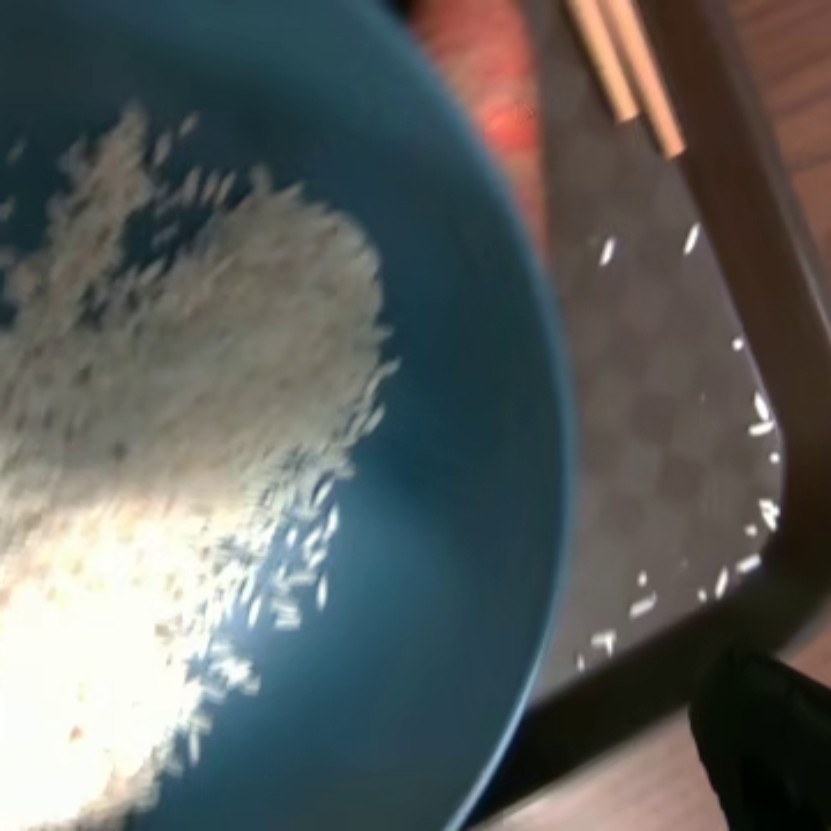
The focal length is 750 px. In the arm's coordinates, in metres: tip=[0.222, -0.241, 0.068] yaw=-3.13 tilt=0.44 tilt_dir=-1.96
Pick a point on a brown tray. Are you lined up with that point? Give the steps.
Brown tray: at (661, 395)
Going straight down, the gripper lands at: (281, 554)
Gap right in the image ≈ 0.093 m
Gap up in the image ≈ 0.034 m
Image right, in the arm's axes = (cos(yaw), sin(yaw)) = (cos(-3.13), sin(-3.13)) = (-1.000, -0.012)
Image up, in the arm's axes = (-sin(yaw), cos(yaw)) = (0.012, -1.000)
Move = gap right × image right + gap up × image up = 0.093 × (-1.000, -0.012) + 0.034 × (0.012, -1.000) = (-0.093, -0.035) m
Goal = tip + move = (0.222, -0.241) + (-0.093, -0.035) = (0.129, -0.276) m
Length of the move = √((-0.093)² + (-0.035)²) = 0.099 m
Lined up (within 0.02 m)? 0.099 ≥ 0.02, so no
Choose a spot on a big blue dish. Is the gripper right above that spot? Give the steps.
Big blue dish: at (61, 188)
Going straight down, the gripper lands at: (281, 554)
Gap right in the image ≈ -0.045 m
Gap up in the image ≈ 0.076 m
Image right, in the arm's axes = (cos(yaw), sin(yaw)) = (cos(-3.13), sin(-3.13)) = (-1.000, -0.012)
Image up, in the arm's axes = (-sin(yaw), cos(yaw)) = (0.012, -1.000)
Move = gap right × image right + gap up × image up = -0.045 × (-1.000, -0.012) + 0.076 × (0.012, -1.000) = (0.046, -0.075) m
Goal = tip + move = (0.222, -0.241) + (0.046, -0.075) = (0.268, -0.316) m
Length of the move = √(0.046² + (-0.075)²) = 0.088 m
Lined up (within 0.02 m)? 0.088 ≥ 0.02, so no
